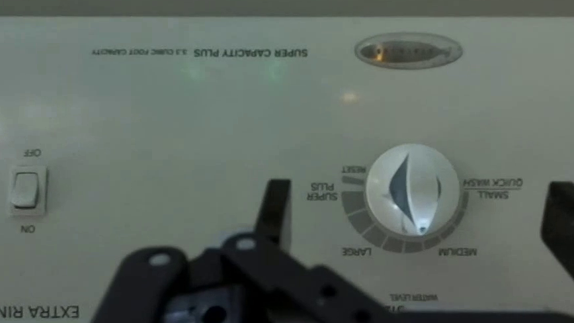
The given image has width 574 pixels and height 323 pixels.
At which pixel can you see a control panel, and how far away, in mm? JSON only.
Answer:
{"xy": [196, 117], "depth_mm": 220}

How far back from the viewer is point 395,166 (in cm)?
20.2

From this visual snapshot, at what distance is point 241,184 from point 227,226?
1.9 cm

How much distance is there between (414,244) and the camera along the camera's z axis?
206 mm

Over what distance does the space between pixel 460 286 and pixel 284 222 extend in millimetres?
110

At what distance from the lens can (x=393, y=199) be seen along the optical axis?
0.652 ft

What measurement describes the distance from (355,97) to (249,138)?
0.165 feet

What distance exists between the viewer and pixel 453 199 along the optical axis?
19.9 cm

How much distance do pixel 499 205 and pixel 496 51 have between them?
2.75 inches

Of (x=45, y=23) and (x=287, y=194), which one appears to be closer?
(x=287, y=194)

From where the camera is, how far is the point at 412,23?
22.0 centimetres

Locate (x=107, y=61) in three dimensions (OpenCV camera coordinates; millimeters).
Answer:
(-82, -46, 227)

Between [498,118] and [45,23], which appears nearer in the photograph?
[498,118]

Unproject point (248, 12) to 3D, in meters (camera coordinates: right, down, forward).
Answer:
(-0.018, -0.072, 0.234)

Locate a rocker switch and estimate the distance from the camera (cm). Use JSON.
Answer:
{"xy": [27, 191], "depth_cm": 21.9}

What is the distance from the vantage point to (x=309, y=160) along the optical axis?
0.698 ft

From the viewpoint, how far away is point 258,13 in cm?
23.4

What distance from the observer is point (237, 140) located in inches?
8.54
